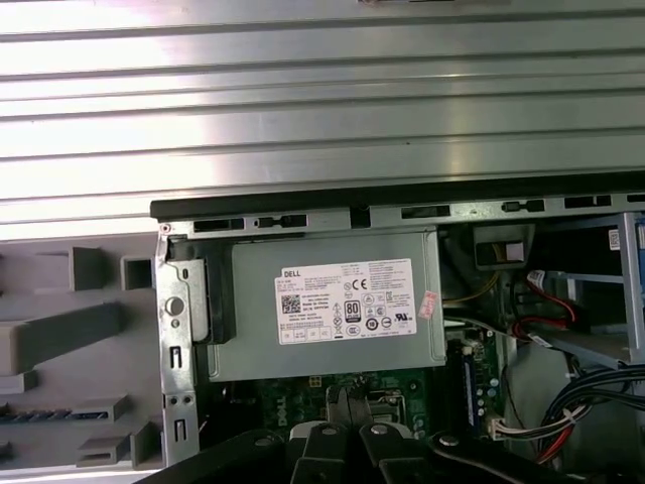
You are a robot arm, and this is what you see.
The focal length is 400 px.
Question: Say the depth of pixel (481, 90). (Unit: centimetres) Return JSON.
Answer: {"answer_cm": 39.0}

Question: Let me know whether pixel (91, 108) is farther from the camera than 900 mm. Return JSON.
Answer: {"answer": false}

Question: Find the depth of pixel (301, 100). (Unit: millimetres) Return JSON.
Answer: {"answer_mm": 387}

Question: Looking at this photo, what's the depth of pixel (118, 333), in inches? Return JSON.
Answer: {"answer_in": 14.6}

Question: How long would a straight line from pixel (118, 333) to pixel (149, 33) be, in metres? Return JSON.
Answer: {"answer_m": 0.289}

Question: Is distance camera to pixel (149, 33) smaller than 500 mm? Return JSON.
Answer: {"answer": true}

